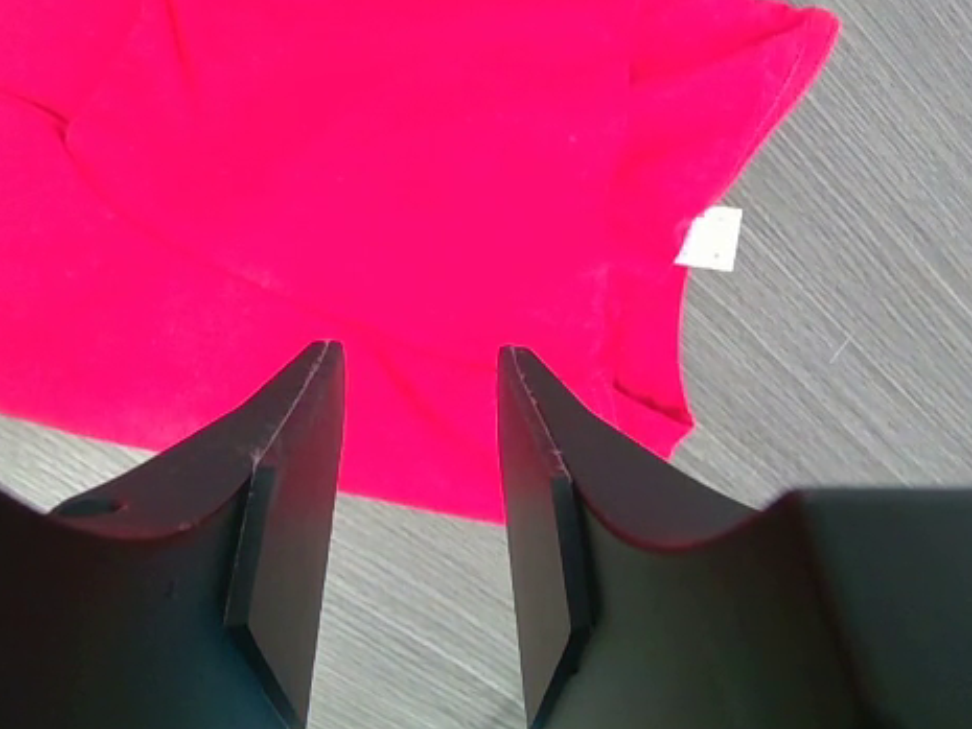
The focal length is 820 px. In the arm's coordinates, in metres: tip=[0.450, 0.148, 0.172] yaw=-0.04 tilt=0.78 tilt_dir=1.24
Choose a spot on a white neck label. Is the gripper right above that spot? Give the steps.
White neck label: at (711, 237)
Spot straight below the gripper: (306, 257)
Offset right in the image ≈ 0.164 m
Offset up in the image ≈ 0.005 m
Image right, in the arm's axes = (cos(yaw), sin(yaw)) = (cos(-0.04), sin(-0.04)) = (0.999, -0.040)
Image up, in the arm's axes = (-sin(yaw), cos(yaw)) = (0.040, 0.999)
Move = offset right × image right + offset up × image up = 0.164 × (0.999, -0.040) + 0.005 × (0.040, 0.999) = (0.164, -0.002) m
New position = tip + move = (0.450, 0.148) + (0.164, -0.002) = (0.614, 0.146) m
Distance to move = √(0.164² + (-0.002)²) = 0.164 m
Lined up (within 0.02 m)? 0.164 ≥ 0.02, so no
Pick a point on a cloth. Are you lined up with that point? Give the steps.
Cloth: at (368, 78)
Spot straight below the gripper: (306, 257)
Offset right in the image ≈ 0.022 m
Offset up in the image ≈ 0.063 m
Image right, in the arm's axes = (cos(yaw), sin(yaw)) = (cos(-0.04), sin(-0.04)) = (0.999, -0.040)
Image up, in the arm's axes = (-sin(yaw), cos(yaw)) = (0.040, 0.999)
Move = offset right × image right + offset up × image up = 0.022 × (0.999, -0.040) + 0.063 × (0.040, 0.999) = (0.024, 0.062) m
New position = tip + move = (0.450, 0.148) + (0.024, 0.062) = (0.474, 0.210) m
Distance to move = √(0.024² + 0.062²) = 0.066 m
Lined up (within 0.02 m)? 0.066 ≥ 0.02, so no
